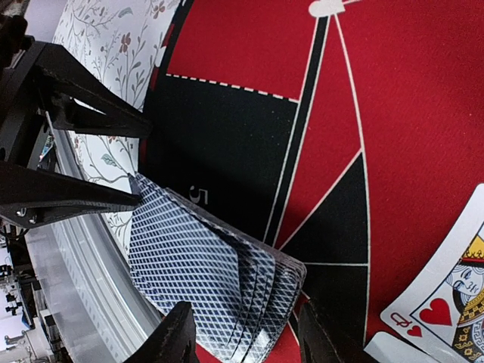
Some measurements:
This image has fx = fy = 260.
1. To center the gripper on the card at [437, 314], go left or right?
Right.
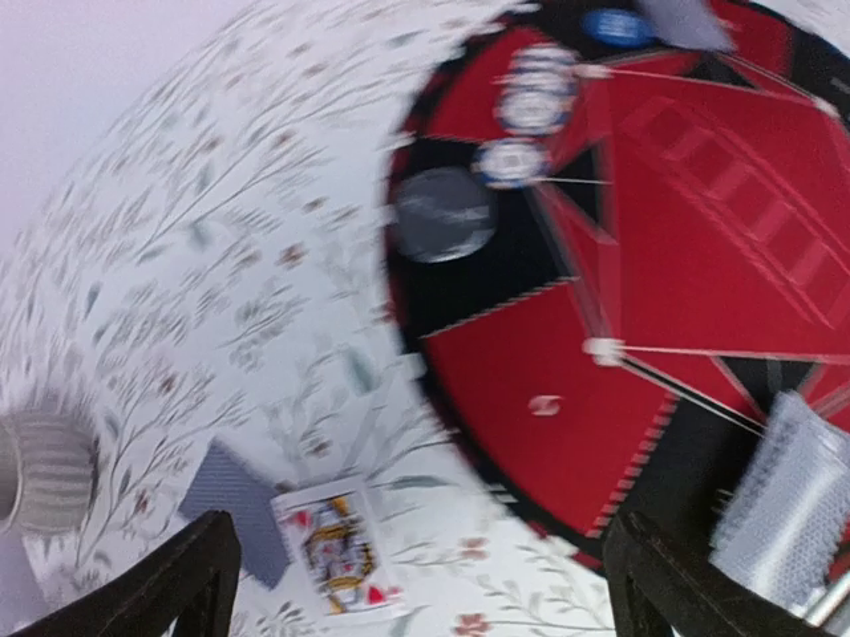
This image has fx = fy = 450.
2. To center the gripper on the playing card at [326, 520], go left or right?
Left.
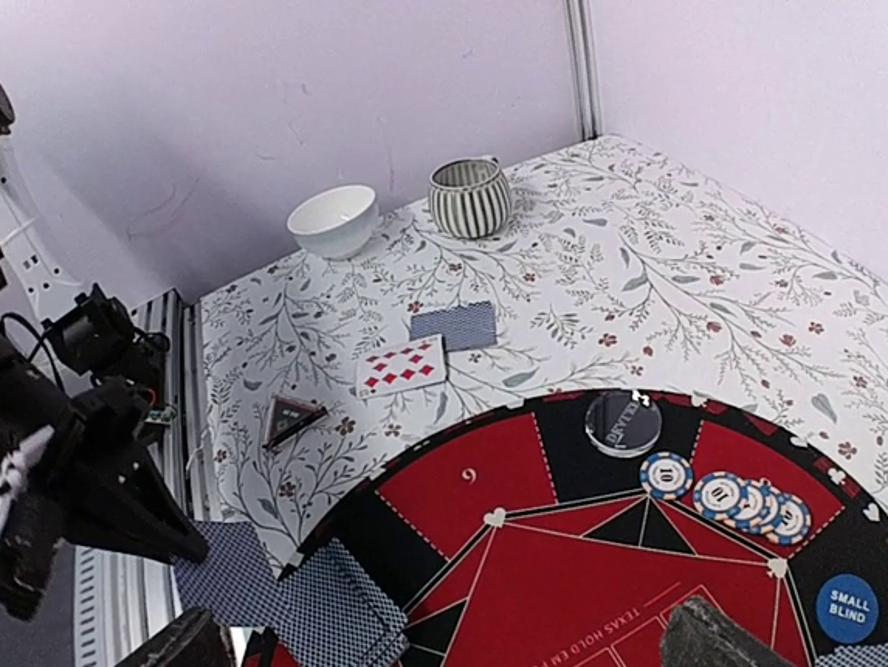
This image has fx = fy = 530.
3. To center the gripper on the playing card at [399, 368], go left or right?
Left.
